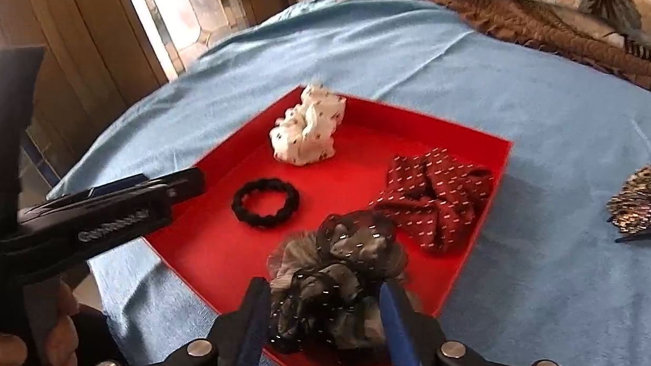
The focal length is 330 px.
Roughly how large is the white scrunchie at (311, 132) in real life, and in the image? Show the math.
Actual size ≈ 7.8 cm
Opposite edges: (296, 165), (315, 84)
Apparent size = sqrt((315 - 296)^2 + (165 - 84)^2) = 83 px
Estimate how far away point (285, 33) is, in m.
0.616
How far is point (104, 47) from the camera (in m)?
0.707
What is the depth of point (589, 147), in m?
0.253
